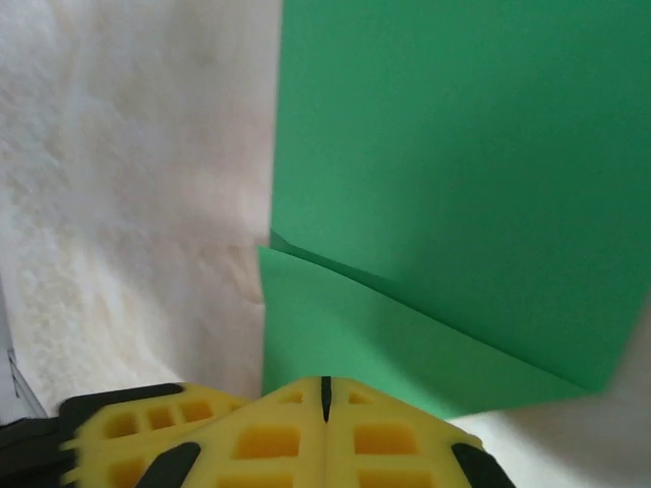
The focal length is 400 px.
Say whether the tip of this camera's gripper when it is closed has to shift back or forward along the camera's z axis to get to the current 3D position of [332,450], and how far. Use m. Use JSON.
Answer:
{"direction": "back", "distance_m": 0.031}

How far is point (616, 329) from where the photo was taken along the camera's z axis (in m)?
0.074

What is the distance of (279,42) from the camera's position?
0.382 ft

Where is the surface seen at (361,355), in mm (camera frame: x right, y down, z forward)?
(11, 31, 117)

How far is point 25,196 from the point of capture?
34.6 centimetres

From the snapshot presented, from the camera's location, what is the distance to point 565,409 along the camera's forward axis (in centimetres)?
8.2

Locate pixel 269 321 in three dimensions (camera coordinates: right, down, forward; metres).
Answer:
(-0.020, 0.026, 0.144)

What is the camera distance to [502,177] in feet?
0.270

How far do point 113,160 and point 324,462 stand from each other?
0.202m

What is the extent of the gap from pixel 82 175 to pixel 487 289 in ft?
0.810

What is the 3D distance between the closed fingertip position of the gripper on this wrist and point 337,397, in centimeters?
1.5

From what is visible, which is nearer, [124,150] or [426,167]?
[426,167]

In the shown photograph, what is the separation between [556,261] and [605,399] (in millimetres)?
28

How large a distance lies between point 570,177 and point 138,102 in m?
0.176

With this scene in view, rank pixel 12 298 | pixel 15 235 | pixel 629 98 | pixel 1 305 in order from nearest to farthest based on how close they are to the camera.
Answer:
1. pixel 629 98
2. pixel 15 235
3. pixel 12 298
4. pixel 1 305

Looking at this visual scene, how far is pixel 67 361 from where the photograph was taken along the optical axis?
1.155ft

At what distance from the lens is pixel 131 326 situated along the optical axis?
0.235 meters

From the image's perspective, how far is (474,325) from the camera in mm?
92

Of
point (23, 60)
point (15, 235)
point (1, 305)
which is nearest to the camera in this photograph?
point (23, 60)

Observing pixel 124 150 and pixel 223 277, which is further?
pixel 124 150

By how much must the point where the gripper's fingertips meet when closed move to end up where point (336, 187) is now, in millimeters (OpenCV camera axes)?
(2, -52, 19)

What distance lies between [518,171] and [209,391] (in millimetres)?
127

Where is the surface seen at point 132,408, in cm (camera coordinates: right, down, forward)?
(-6.4, 5.3, 13.3)

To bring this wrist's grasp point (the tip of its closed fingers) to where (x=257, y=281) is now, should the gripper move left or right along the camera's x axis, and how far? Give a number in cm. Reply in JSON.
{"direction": "left", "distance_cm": 2.5}

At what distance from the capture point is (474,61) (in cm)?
8.2

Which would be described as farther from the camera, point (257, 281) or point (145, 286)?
point (145, 286)

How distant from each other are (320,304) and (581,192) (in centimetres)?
7.6
